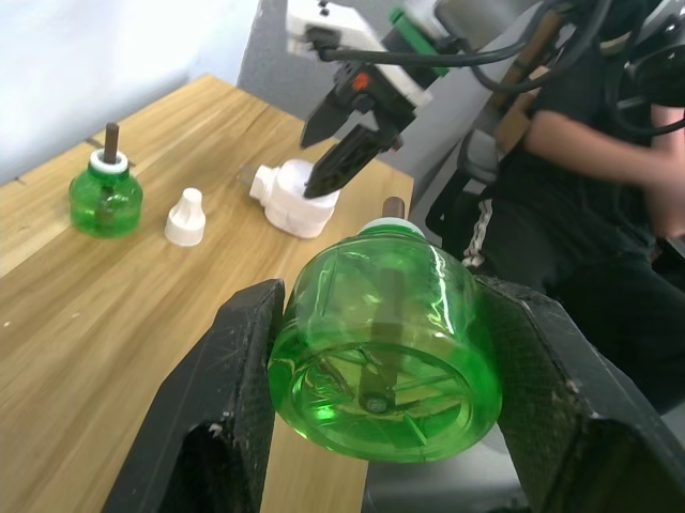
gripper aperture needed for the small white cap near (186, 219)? ~24 mm
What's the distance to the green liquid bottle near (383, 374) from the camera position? ~77 mm
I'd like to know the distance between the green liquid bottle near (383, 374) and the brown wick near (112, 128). ~234 mm
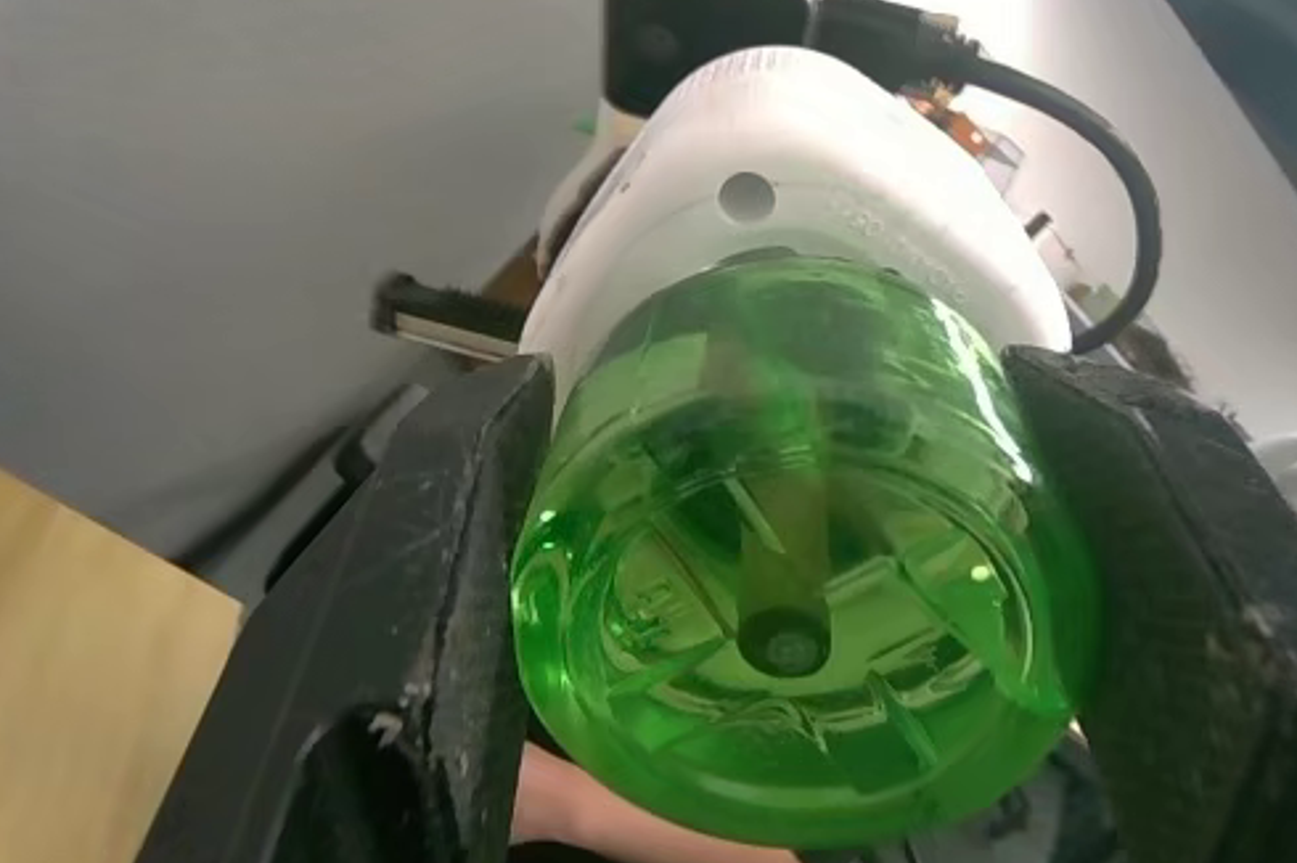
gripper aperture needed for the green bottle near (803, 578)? ~44 mm
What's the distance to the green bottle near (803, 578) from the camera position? ~81 mm
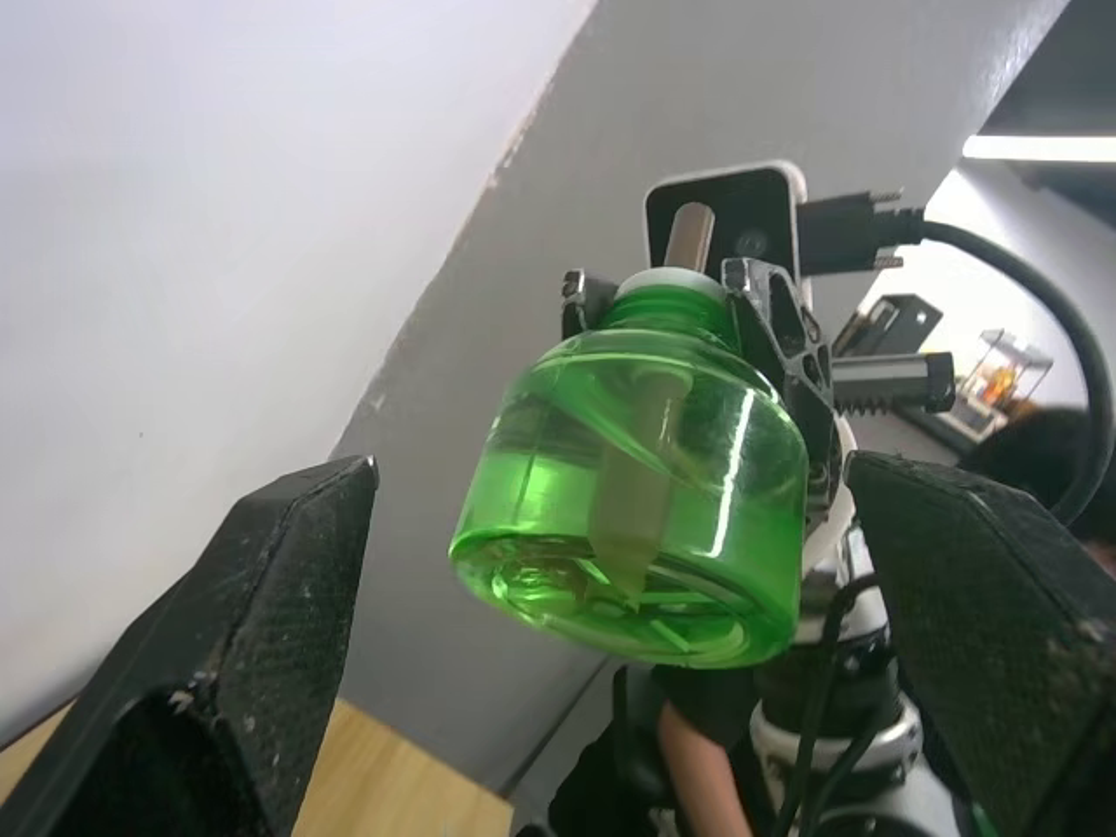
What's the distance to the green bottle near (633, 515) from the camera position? ~91 mm
